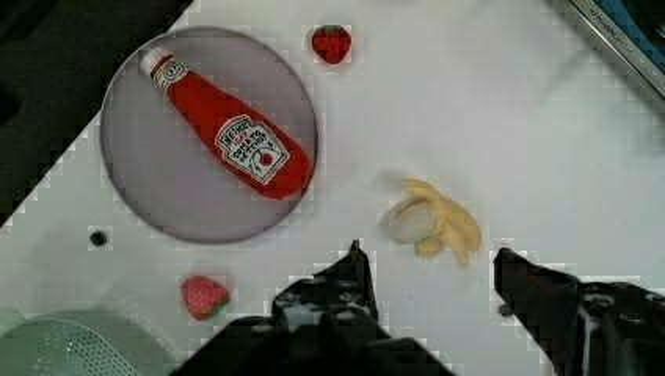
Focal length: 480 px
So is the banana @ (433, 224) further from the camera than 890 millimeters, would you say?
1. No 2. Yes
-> 1
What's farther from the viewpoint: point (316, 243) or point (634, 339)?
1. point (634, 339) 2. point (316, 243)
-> 2
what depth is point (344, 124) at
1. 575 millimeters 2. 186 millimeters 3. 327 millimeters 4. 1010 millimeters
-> 1
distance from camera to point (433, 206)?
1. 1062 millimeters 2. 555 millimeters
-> 2
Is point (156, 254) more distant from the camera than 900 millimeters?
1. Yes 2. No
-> 2
